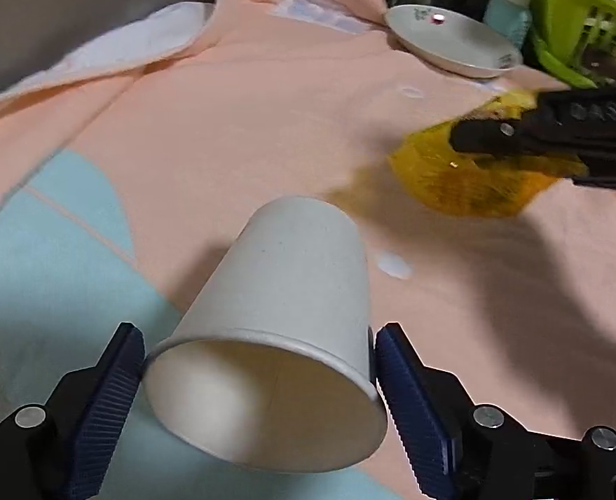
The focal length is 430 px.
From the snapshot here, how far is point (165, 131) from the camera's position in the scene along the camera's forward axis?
0.936 feet

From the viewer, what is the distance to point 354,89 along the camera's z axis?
0.372 m

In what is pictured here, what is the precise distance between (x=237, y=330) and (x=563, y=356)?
0.208m

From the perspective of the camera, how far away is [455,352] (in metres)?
0.209

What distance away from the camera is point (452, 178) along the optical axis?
8.72 inches

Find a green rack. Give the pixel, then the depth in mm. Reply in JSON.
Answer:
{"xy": [579, 19], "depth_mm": 389}

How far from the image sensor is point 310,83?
36.5cm

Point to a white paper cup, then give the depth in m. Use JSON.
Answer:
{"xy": [284, 321], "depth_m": 0.103}

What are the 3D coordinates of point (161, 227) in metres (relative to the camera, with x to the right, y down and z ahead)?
(-0.080, -0.012, 0.228)

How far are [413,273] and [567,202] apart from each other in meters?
0.187

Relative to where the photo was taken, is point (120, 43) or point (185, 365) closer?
point (185, 365)

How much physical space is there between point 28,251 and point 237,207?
12.4 cm

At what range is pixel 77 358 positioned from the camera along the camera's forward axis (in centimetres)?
16.9

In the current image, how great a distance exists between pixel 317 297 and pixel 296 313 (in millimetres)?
10

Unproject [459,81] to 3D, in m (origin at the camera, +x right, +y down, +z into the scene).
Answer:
(0.175, -0.185, 0.441)

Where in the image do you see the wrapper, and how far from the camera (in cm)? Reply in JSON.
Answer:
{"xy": [460, 181], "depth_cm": 21.9}

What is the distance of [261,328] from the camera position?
0.328ft

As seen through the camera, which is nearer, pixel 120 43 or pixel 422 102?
pixel 120 43

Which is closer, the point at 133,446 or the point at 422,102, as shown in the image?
the point at 133,446

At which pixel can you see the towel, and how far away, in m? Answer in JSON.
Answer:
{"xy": [186, 132], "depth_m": 0.288}

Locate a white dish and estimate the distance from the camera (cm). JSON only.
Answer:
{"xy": [453, 40], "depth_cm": 51.0}

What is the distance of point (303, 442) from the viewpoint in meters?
0.125
